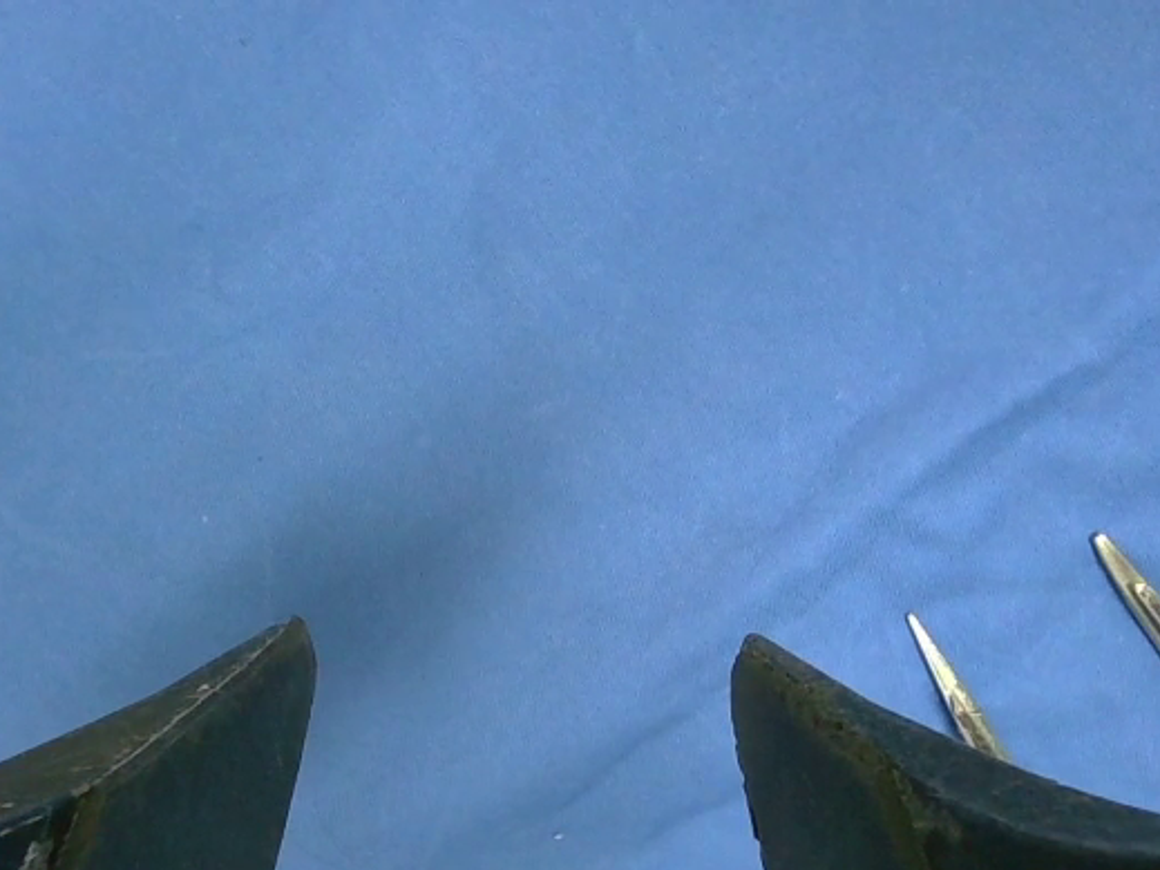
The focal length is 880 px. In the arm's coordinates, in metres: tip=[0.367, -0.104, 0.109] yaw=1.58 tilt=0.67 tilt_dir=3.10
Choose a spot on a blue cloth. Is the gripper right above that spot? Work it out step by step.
Blue cloth: pixel (550, 347)
Spot straight below the gripper: (509, 547)
Gap right in the picture ≈ 0.010 m
Gap up in the picture ≈ 0.053 m
Picture right, in the arm's axes = (cos(yaw), sin(yaw)) = (cos(1.58), sin(1.58)) = (-0.009, 1.000)
Picture up, in the arm's axes = (-sin(yaw), cos(yaw)) = (-1.000, -0.009)
Move = gap right * picture right + gap up * picture up = 0.010 * (-0.009, 1.000) + 0.053 * (-1.000, -0.009) = (-0.053, 0.010) m
Target = tip + move = (0.367, -0.104) + (-0.053, 0.010) = (0.314, -0.094) m
Distance to move = sqrt((-0.053)^2 + 0.010^2) = 0.054 m
Lined up (within 0.02 m)? 0.054 >= 0.02, so no
